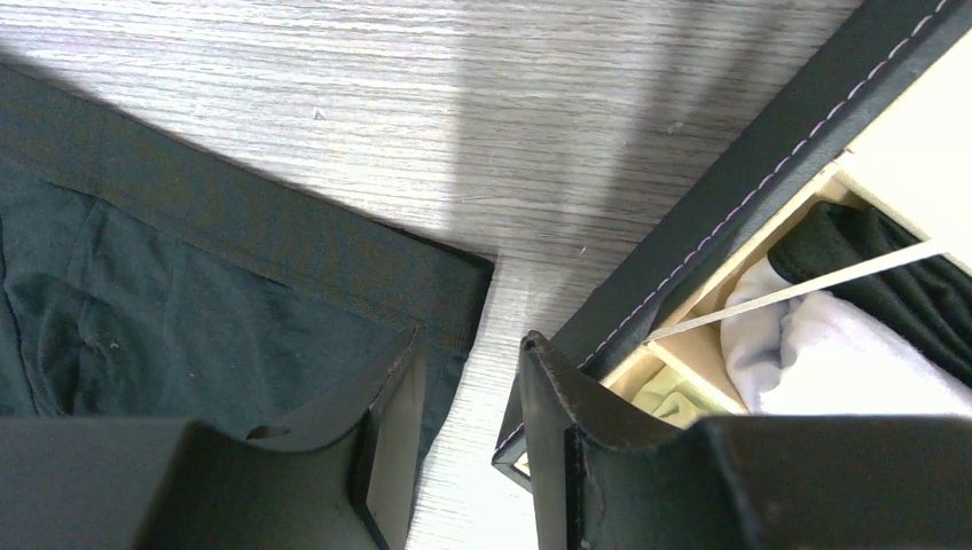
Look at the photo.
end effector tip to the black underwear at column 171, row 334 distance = 0.147 m
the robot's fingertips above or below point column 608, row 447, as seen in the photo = above
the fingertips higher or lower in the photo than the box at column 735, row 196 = lower
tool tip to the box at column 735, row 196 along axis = 0.010 m
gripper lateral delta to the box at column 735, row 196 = 0.065 m right
